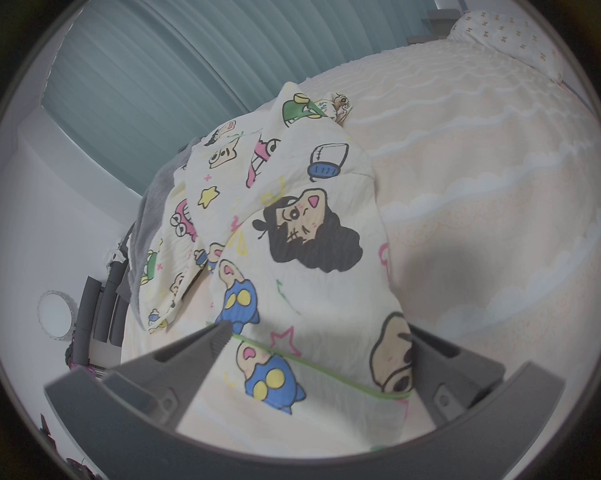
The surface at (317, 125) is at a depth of 11 centimetres.
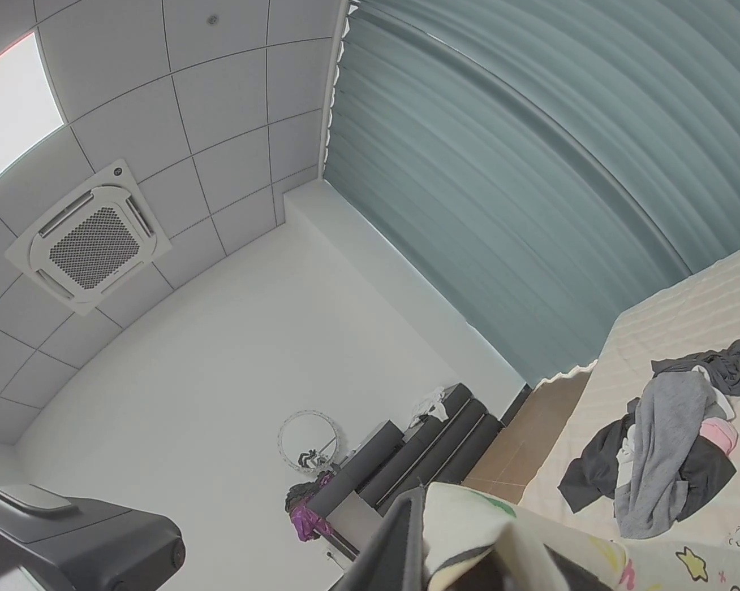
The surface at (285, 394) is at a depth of 233 centimetres.
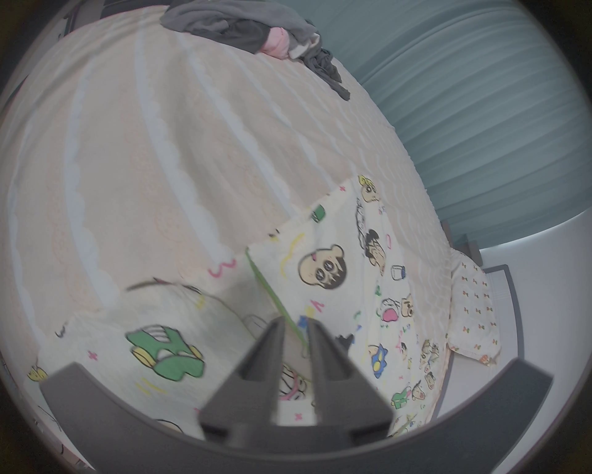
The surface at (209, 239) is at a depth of 10 centimetres.
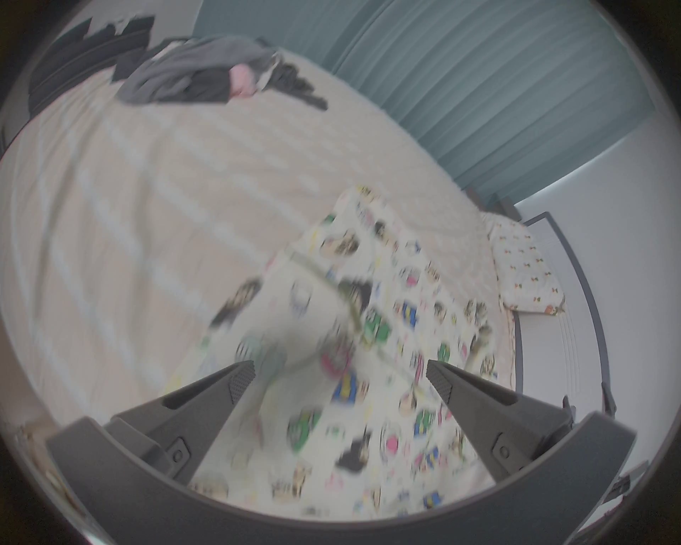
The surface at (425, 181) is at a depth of 59 centimetres.
